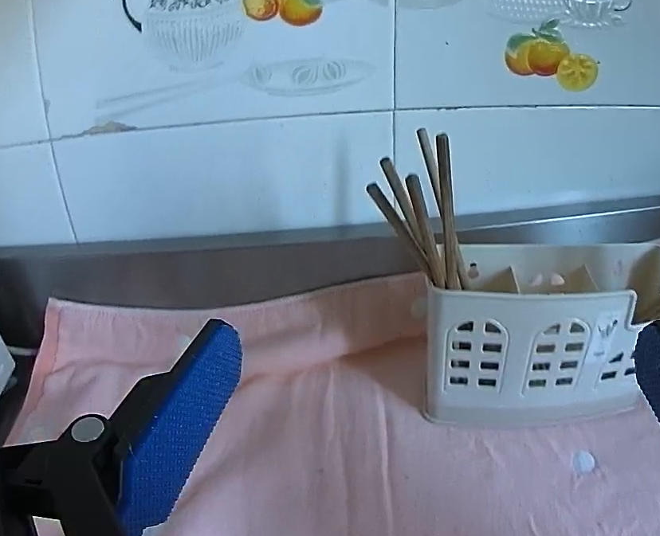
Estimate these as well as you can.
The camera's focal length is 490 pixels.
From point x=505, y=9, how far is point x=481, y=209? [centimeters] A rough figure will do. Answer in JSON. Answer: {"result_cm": 19}
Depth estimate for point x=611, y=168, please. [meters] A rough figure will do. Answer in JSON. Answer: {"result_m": 0.44}
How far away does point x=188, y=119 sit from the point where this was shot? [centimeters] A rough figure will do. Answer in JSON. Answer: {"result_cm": 40}
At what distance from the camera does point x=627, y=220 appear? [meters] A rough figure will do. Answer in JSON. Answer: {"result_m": 0.45}
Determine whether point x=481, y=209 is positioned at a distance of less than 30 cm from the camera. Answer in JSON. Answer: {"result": false}
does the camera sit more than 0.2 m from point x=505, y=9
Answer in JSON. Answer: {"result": true}
